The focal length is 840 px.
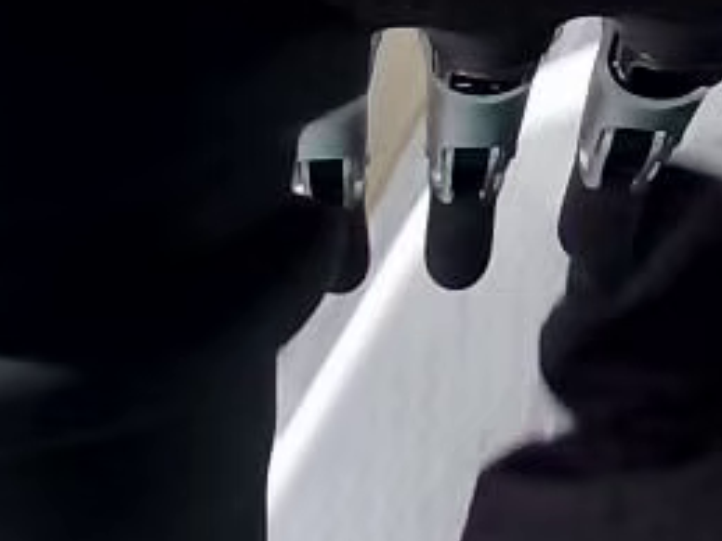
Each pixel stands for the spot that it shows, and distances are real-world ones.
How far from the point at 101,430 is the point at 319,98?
0.028m

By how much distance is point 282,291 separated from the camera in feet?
0.205

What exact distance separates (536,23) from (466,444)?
28.3 cm

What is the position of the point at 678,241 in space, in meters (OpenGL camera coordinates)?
(0.102, 0.009, -0.280)

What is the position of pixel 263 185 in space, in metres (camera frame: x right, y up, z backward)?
(-0.007, 0.006, -0.061)

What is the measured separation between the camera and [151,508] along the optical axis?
58mm

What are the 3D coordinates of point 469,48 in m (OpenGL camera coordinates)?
(0.015, 0.030, -0.127)

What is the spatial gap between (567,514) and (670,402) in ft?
0.169

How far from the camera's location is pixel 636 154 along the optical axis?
0.149 metres

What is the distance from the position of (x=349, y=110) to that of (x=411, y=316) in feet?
0.676

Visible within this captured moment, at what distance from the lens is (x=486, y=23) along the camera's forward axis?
8.0cm

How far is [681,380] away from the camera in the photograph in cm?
28.4

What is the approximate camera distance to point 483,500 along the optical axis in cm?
31.9

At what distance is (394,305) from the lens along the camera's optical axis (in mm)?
348

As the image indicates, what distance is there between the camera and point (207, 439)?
0.060 meters

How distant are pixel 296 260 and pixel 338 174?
0.092 m

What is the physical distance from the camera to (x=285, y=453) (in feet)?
1.069
